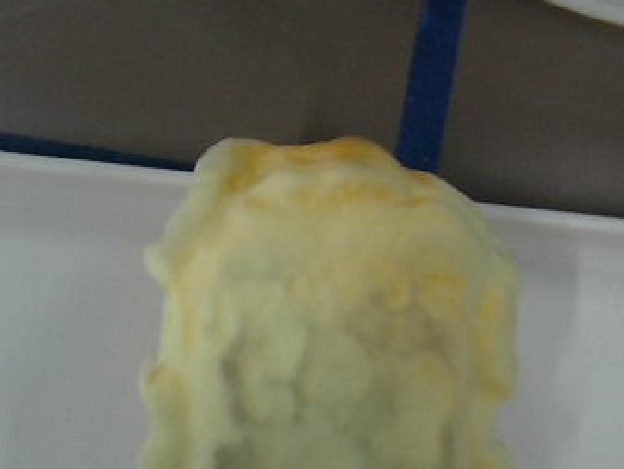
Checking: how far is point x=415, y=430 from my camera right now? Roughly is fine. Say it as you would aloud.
One hundred forty-eight millimetres.

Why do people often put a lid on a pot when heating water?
A lid keeps heat in, so the water boils sooner.

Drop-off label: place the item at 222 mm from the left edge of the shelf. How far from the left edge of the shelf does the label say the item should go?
The label says 222 mm from the left edge.

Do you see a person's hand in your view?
No, there isn't one.

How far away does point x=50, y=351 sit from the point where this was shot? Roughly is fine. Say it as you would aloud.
One hundred eighty-three millimetres.

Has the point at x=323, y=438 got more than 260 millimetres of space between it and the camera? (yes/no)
No.

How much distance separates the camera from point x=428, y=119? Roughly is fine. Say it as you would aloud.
One hundred ninety-six millimetres.

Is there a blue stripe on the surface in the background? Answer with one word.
Yes

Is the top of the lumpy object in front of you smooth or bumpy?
Bumpy and uneven

